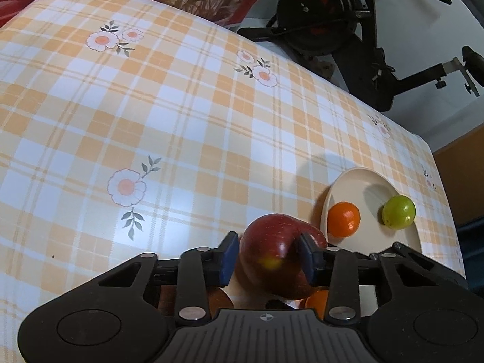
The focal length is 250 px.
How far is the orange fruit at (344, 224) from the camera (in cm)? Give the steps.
True size: about 3.6 cm
Endpoints: (344, 201), (344, 237)
Size in pixels = 237 - 201 = 36 px
Distance from the camera = focal length * true size / size in pixels = 250 * 3.6 / 36 = 25.0 cm
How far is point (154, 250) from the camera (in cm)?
16.5
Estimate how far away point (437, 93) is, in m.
1.104
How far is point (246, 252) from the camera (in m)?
0.156
